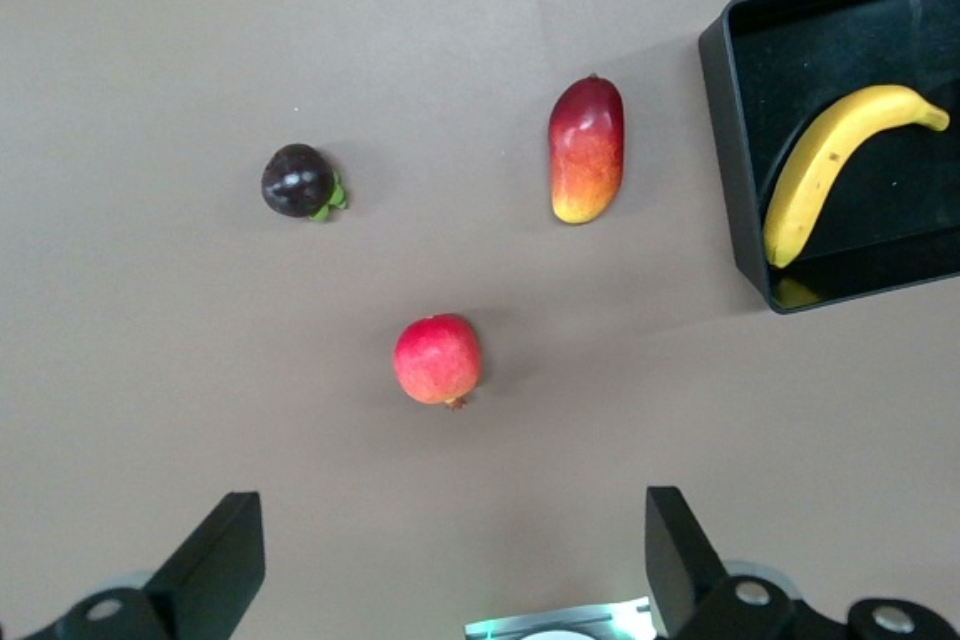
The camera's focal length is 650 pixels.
Could you estimate how far the box at <721, 101> is from the camera? No need to be exact.
Answer: 515 mm
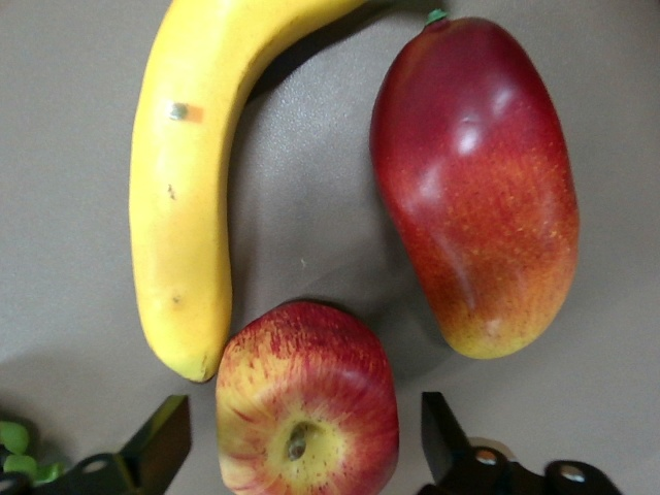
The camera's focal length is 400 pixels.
Could you estimate how far the apple at <308, 401> is from the camera? No need to be exact.
Answer: 129 mm
